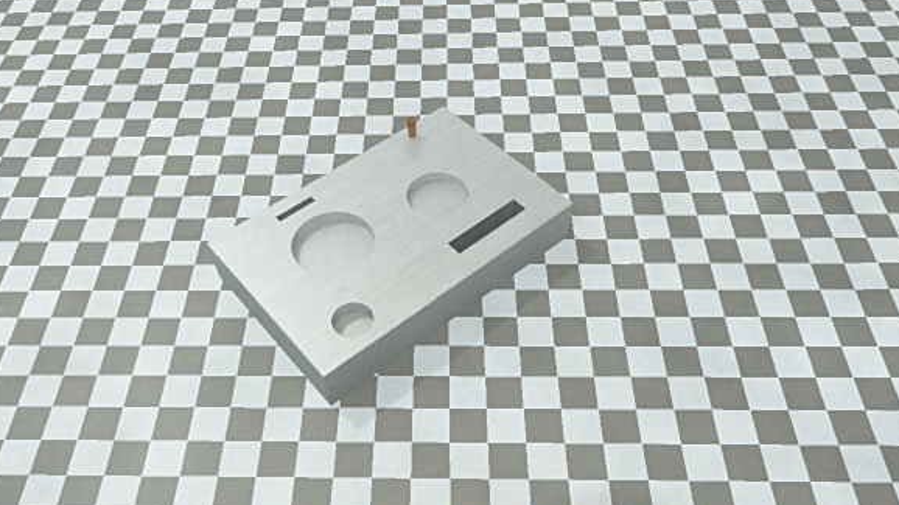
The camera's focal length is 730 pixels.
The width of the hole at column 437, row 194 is 3.1 centimetres.
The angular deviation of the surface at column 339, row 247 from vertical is 90 deg.
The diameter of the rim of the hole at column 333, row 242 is 4.0 centimetres.
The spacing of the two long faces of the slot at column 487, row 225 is 0.9 centimetres.
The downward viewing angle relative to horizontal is 50 deg.
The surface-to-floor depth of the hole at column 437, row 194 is 0.5 centimetres.
